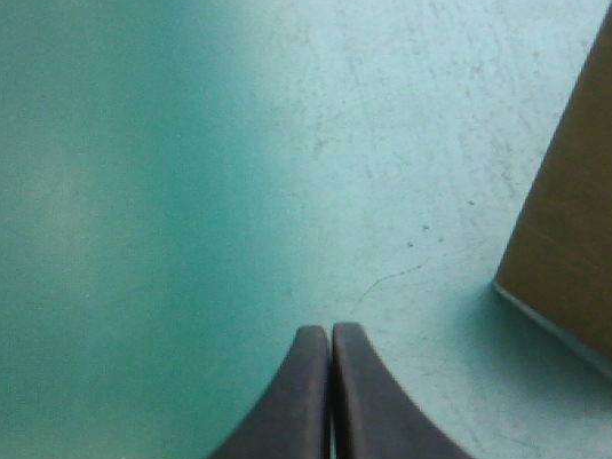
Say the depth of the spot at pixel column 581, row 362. 27.2 centimetres
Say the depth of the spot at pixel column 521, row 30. 36.4 centimetres
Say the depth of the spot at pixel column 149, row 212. 31.5 centimetres
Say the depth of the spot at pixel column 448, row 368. 27.4 centimetres
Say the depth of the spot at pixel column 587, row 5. 37.2 centimetres
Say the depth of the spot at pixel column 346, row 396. 8.8 centimetres
